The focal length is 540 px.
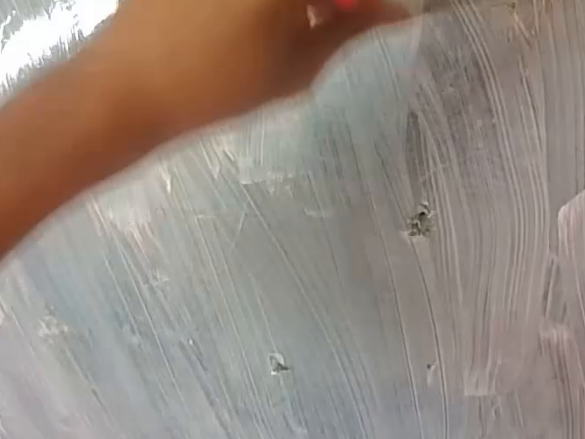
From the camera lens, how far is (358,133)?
0.38 meters

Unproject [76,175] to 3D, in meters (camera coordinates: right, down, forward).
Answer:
(-0.079, -0.016, 0.186)

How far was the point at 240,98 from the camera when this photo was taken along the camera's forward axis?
0.20m

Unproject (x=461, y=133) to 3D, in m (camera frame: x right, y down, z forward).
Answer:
(0.122, -0.060, 0.370)

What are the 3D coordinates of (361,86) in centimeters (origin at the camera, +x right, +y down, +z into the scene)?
(4.9, -9.3, 36.7)

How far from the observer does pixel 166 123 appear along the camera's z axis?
0.18 metres

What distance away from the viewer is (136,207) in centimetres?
44.3

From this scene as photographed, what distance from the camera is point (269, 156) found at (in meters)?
0.40

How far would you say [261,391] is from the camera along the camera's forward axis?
50.2 cm

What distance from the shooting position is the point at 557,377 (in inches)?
17.29

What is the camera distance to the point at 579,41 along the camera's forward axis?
12.79 inches

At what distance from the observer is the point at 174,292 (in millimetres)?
473
